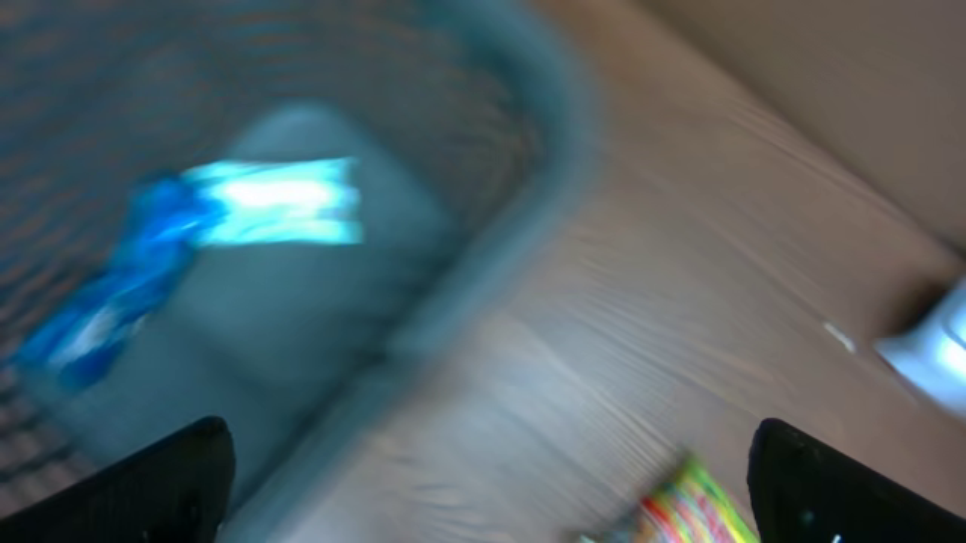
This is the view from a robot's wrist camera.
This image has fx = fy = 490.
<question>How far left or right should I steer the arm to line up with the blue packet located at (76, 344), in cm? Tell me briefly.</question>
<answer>Something like 33.2 centimetres to the left.</answer>
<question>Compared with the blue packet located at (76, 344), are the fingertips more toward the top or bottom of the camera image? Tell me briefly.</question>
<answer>The fingertips are closer to the bottom edge than the blue packet located at (76, 344).</answer>
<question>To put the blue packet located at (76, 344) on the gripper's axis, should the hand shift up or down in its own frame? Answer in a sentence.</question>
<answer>Move the gripper down.</answer>
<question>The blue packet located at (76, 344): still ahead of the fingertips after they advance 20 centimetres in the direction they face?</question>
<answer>Yes.</answer>
